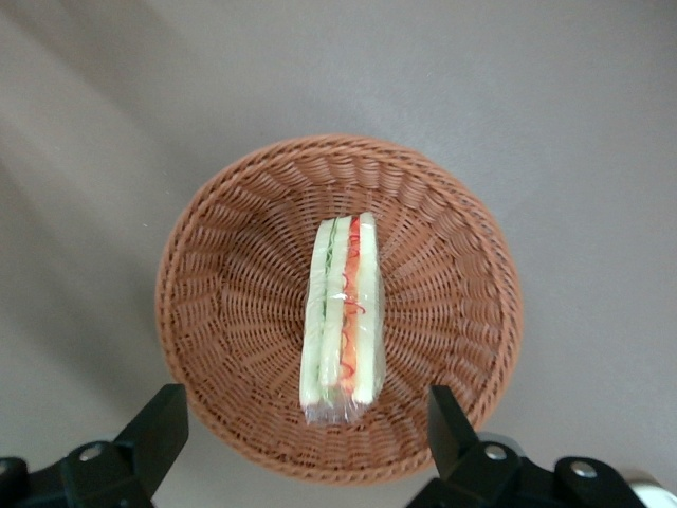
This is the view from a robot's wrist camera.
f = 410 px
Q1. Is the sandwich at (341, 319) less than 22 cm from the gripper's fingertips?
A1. Yes.

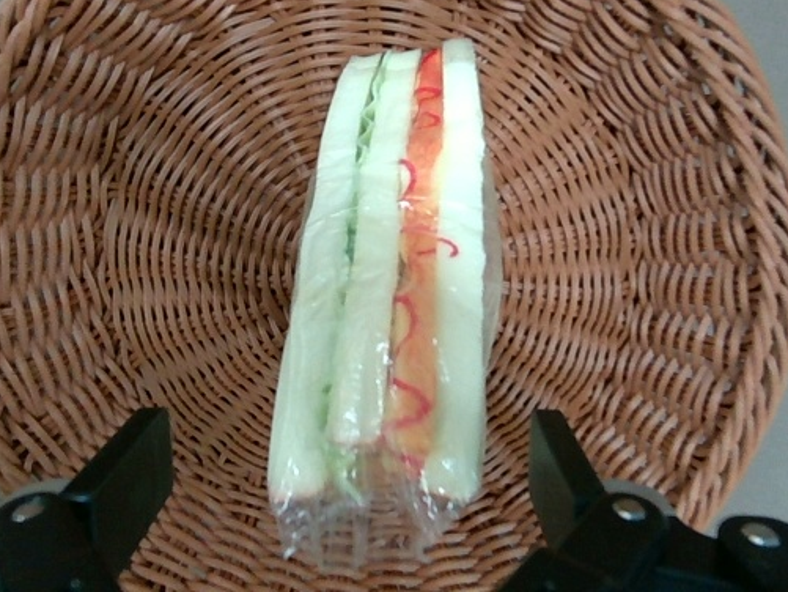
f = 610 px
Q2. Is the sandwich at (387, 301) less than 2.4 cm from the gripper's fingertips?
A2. No.

